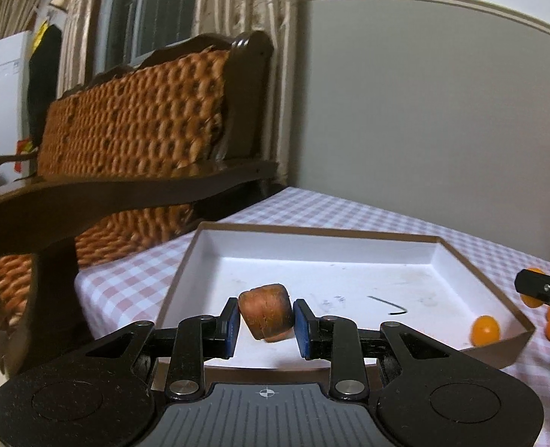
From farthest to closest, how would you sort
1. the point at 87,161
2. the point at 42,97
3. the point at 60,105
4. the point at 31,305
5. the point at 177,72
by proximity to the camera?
the point at 42,97, the point at 60,105, the point at 87,161, the point at 177,72, the point at 31,305

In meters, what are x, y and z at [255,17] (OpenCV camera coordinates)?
(-0.047, -0.555, 0.612)

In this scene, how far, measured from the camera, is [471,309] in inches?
10.37

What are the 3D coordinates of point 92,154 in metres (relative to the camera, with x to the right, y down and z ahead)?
(-0.673, -0.263, 0.869)

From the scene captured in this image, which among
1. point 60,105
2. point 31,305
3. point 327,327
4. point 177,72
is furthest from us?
point 60,105

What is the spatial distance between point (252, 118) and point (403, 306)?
0.54 m

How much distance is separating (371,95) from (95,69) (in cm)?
172.8

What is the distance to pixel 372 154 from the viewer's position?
2.070 feet

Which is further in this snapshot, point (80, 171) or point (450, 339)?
point (80, 171)

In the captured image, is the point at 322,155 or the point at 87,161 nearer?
the point at 322,155

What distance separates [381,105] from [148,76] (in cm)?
66.1

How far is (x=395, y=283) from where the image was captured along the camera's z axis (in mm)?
317

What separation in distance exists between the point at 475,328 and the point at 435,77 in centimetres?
54.1

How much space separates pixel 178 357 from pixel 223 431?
33 millimetres

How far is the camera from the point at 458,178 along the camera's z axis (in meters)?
0.53

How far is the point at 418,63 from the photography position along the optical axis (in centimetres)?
50.9

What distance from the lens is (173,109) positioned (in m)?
0.64

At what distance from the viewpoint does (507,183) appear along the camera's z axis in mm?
465

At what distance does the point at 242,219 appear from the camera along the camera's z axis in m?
0.48

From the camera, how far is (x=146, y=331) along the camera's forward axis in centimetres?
8.5

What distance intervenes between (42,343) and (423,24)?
93.4cm

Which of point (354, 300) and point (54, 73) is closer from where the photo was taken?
point (354, 300)

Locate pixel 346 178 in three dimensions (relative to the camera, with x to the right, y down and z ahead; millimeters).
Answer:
(177, -113, 681)
